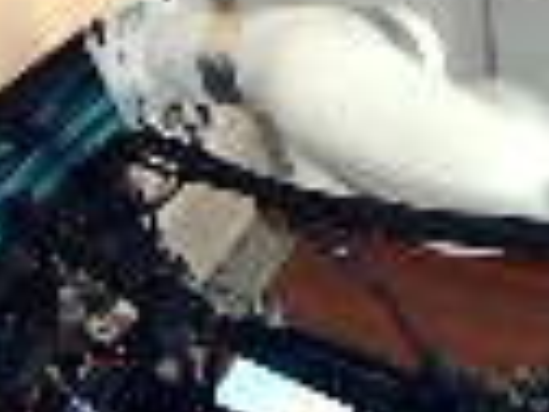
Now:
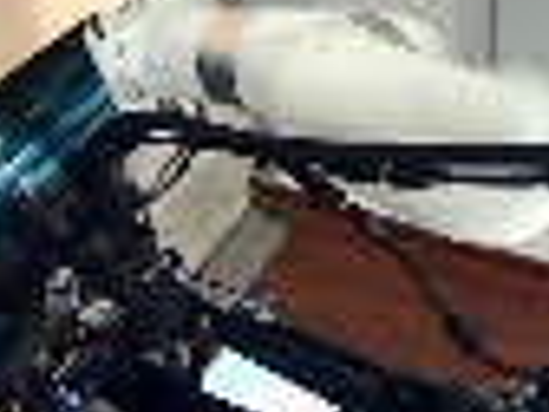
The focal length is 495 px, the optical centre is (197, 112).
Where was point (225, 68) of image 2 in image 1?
[225, 68]
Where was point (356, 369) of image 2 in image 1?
[368, 369]
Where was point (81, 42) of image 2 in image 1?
[83, 49]
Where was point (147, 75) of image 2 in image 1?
[148, 79]
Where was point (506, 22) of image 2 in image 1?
[503, 20]
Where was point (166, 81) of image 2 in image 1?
[168, 83]
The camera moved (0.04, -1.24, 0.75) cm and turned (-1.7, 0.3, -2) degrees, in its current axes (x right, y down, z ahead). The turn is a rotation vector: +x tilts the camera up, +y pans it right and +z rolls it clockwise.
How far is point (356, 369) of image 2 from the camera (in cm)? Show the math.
Match in image 1: (368, 369)
Lens distortion: too large to triangulate
Depth by eye ≈ 67.0 cm
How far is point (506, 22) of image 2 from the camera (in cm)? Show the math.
Match in image 1: (503, 20)
Lens distortion: too large to triangulate
Depth by eye ≈ 106.3 cm
